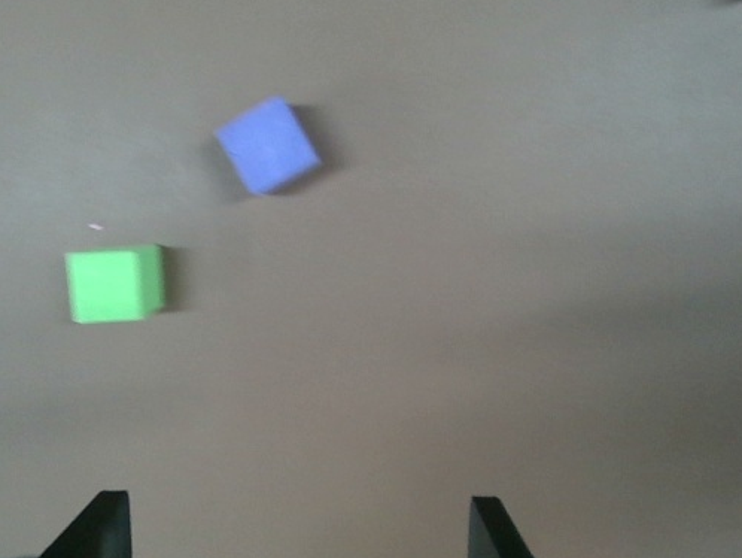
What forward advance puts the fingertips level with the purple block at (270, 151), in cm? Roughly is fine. Still 32 centimeters.
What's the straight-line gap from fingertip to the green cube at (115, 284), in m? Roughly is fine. It measures 0.38 meters.
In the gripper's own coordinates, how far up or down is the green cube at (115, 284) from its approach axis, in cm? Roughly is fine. The gripper's vertical error to the green cube at (115, 284), expressed in its own frame, is 5 centimeters up.
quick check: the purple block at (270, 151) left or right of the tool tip The answer is left.
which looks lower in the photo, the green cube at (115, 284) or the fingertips The fingertips are lower in the photo.
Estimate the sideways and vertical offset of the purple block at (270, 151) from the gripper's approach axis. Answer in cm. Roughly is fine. The gripper should go 4 centimeters to the left and 16 centimeters up.
